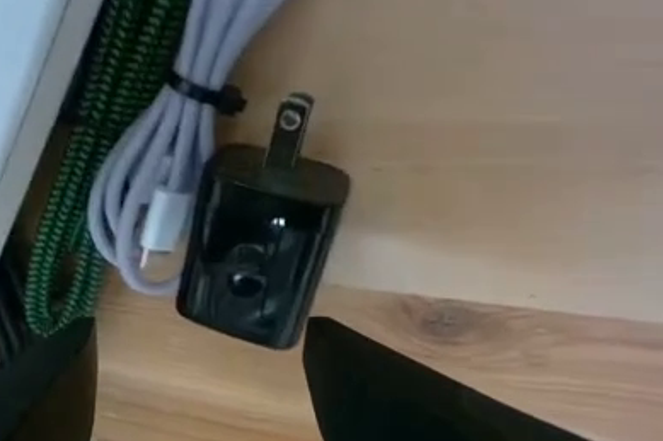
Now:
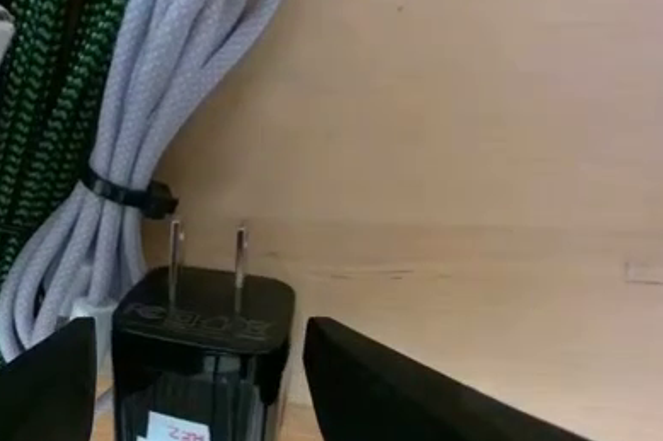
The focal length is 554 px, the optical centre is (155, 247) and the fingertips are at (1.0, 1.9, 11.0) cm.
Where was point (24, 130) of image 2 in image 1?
[120, 45]
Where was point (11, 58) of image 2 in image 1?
out of view
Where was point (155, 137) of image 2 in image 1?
[231, 44]
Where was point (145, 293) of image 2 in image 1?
[222, 161]
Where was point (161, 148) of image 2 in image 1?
[235, 53]
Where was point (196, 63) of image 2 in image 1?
out of view
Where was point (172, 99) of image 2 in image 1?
[246, 12]
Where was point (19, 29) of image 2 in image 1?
out of view
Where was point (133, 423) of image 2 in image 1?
[201, 265]
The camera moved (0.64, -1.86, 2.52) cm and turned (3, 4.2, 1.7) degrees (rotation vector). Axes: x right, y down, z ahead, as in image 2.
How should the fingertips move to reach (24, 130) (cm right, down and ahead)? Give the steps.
In image 1: (120, 45)
Lens distortion: small
With the camera's turn undone = (120, 45) rotated by (-3, -4.2, -1.7) degrees = (74, 78)
Shift in y = 78 - 130 = -52 px
Pixels from centre = 78 - 247 = -169 px
Depth = (focal length * move down - pixels from centre * move ahead) / shift = (554 * (-1.86) - (-169) * 2.52) / (-52) = (-1030.44 - (-425.88)) / (-52) = -604.56 / (-52) = 11.6 cm
Right of the camera = (x - centre x) * depth / focal length = (24 - 155) * 11.6 / 554 = -2.7 cm
Down from the camera = (y - centre y) * depth / focal length = (130 - 247) * 11.6 / 554 = -2.4 cm
From the fingertips = (right, down, depth) - fingertips = (-2.7, -2.4, 11.6) - (1.0, 1.9, 11.0) = (-3.7, -4.3, 0.6) cm
Between the fingers? no
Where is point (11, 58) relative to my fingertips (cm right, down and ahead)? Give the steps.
In image 1: out of view, so can't triangulate
Depth ~ 10.6 cm
Right of the camera = (x - centre x) * depth / focal length = (11 - 155) * 10.6 / 554 = -2.8 cm
Down from the camera = (y - centre y) * depth / focal length = (58 - 247) * 10.6 / 554 = -3.6 cm
From the fingertips = (right, down, depth) - fingertips = (-2.8, -3.6, 10.6) - (1.0, 1.9, 11.0) = (-3.8, -5.5, -0.4) cm
Between the fingers? no
